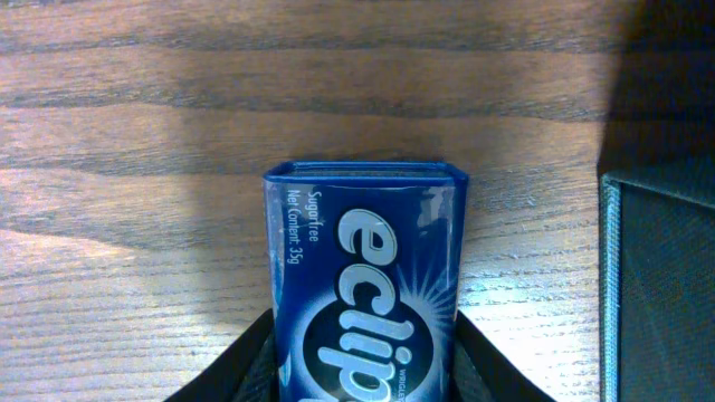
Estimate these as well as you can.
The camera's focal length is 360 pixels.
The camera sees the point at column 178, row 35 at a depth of 8.0 cm.
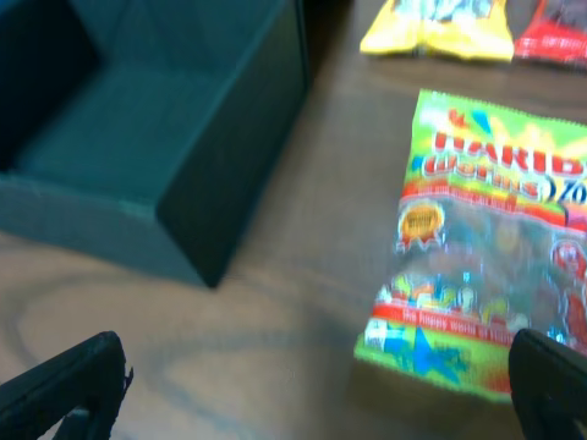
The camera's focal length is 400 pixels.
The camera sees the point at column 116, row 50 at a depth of 34.3 cm.
